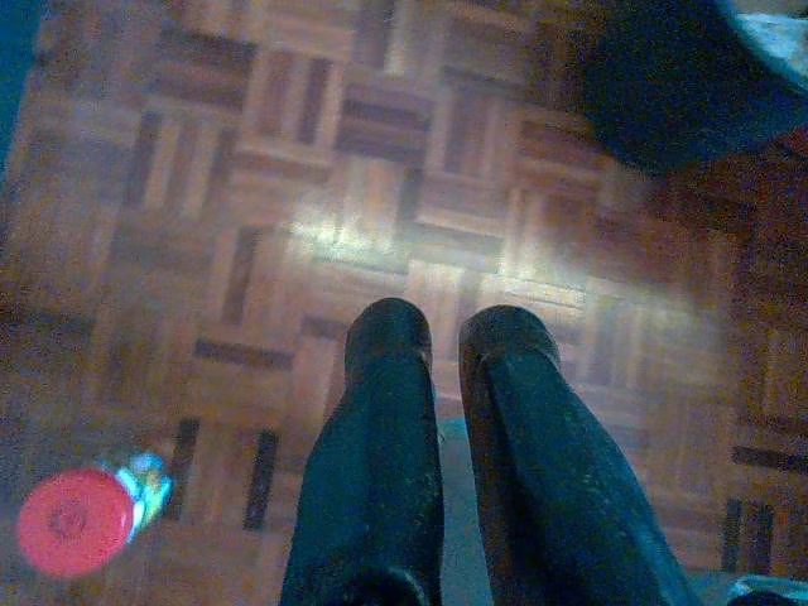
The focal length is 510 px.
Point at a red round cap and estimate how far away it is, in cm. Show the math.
Position in the image: (75, 520)
Edge pixels: (41, 484), (107, 560)
Apparent span = √((107 - 41)² + (560 - 484)²) = 101 px
True span ≈ 9.7 cm
Depth = focal length × true span / apparent span = 510 × 9.7 / 101 = 49.0 cm
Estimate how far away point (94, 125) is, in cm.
63.7
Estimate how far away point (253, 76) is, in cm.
66.6
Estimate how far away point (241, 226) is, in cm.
64.1
